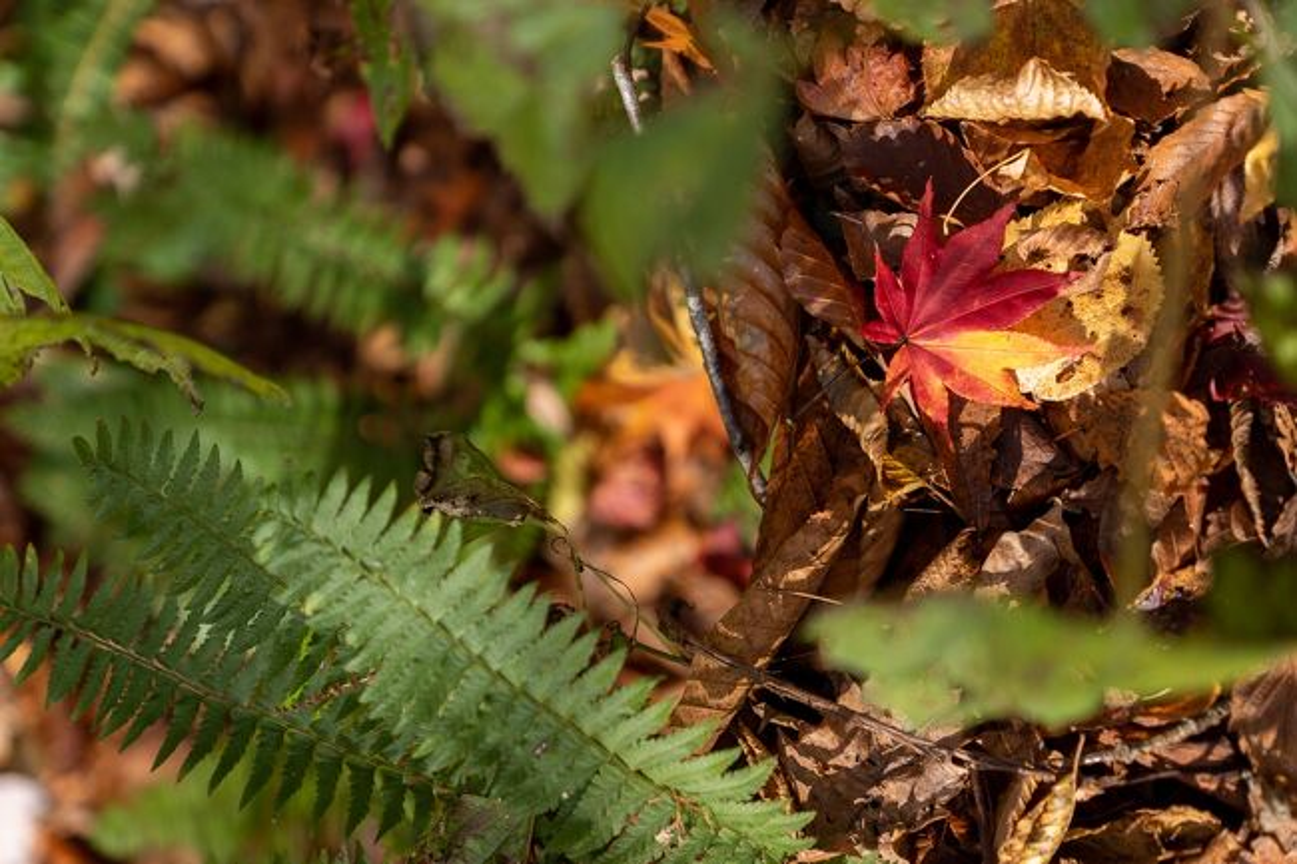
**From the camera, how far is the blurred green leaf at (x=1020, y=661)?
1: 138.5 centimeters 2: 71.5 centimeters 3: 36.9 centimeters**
3

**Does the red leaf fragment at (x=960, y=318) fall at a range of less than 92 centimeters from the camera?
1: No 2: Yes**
2

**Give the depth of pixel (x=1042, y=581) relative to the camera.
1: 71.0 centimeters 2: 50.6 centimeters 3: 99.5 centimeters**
2

